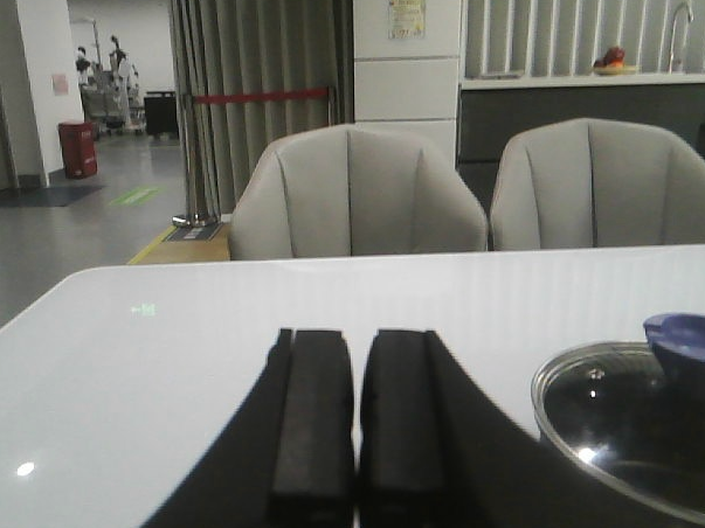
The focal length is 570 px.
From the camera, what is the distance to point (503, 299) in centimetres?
71.8

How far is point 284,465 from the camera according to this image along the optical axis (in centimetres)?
7.9

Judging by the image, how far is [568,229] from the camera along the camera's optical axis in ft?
3.887

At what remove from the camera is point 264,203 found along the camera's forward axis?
109.8cm

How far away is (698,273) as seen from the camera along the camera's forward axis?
0.786 metres

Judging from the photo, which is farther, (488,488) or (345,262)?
(345,262)

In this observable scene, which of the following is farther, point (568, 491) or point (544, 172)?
point (544, 172)

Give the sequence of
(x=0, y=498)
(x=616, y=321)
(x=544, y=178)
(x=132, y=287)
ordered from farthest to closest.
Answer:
(x=544, y=178)
(x=132, y=287)
(x=616, y=321)
(x=0, y=498)

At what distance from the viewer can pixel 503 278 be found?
788mm

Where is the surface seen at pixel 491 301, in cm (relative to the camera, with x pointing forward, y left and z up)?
(71.1, -17.2, -4.7)

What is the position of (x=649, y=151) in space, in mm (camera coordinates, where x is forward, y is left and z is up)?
(1160, -602, 229)

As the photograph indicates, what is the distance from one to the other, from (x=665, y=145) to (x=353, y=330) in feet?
2.841

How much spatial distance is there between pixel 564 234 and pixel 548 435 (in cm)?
94.3

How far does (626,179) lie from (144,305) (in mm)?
958

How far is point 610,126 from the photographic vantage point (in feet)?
3.962

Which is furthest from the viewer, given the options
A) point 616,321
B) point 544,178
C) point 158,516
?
point 544,178

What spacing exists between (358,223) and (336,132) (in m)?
0.197

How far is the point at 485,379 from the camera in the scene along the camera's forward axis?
542 mm

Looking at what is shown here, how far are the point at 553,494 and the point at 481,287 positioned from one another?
70.4cm

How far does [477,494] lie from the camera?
70 millimetres

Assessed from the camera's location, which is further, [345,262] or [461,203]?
[461,203]

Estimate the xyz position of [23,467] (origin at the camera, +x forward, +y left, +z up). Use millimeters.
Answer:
(442, 246, -152)

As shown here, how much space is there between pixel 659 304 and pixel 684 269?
0.147m
